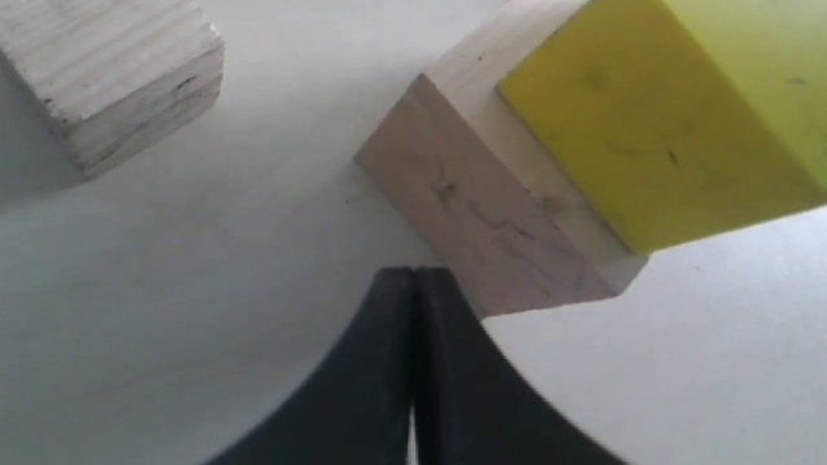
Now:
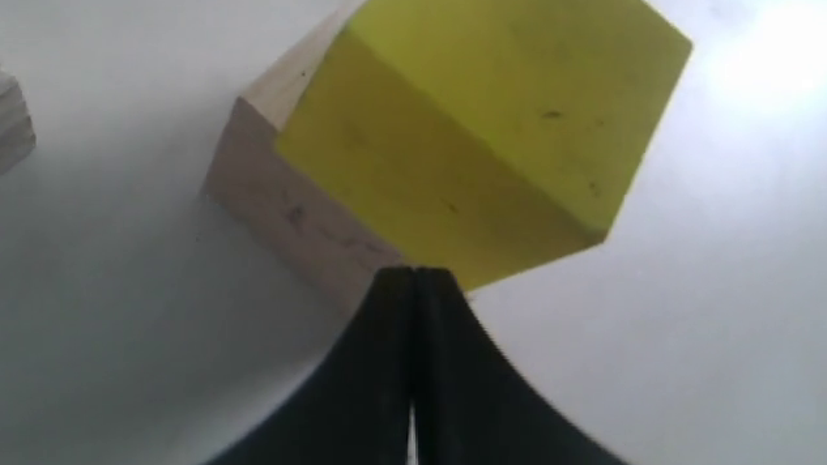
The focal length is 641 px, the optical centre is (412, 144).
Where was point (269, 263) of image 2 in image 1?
[407, 236]
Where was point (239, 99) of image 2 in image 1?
[421, 75]
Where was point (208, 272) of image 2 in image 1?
[352, 236]
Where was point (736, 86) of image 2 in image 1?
out of view
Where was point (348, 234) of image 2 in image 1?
[500, 215]
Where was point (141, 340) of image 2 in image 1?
[291, 288]
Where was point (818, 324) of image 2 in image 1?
out of view
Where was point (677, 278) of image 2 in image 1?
[808, 314]
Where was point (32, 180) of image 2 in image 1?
[211, 131]
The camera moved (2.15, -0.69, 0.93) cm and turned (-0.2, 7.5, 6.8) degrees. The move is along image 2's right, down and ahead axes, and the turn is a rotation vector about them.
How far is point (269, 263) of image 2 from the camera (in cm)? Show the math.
In image 1: (407, 236)
Lens distortion: small
With the camera's turn undone = (407, 236) rotated by (0.2, -7.5, -6.8) degrees = (334, 239)
Parallax in x = 334 - 269 = 65 px
Pixels from centre = 334 - 412 = -78 px
Depth = (focal length * move right - pixels from centre * move ahead) / parallax = (641 * 2.15 - (-78) * 0.93) / 65 = (1378.15 - (-72.54)) / 65 = 1450.69 / 65 = 22.3 cm
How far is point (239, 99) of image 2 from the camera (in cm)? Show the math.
In image 1: (421, 75)
Lens distortion: small
With the camera's turn undone = (421, 75) rotated by (0.2, -7.5, -6.8) degrees = (328, 77)
Parallax in x = 328 - 239 = 89 px
Pixels from centre = 328 - 412 = -84 px
Depth = (focal length * move right - pixels from centre * move ahead) / parallax = (641 * 2.15 - (-84) * 0.93) / 89 = (1378.15 - (-78.12)) / 89 = 1456.27 / 89 = 16.4 cm
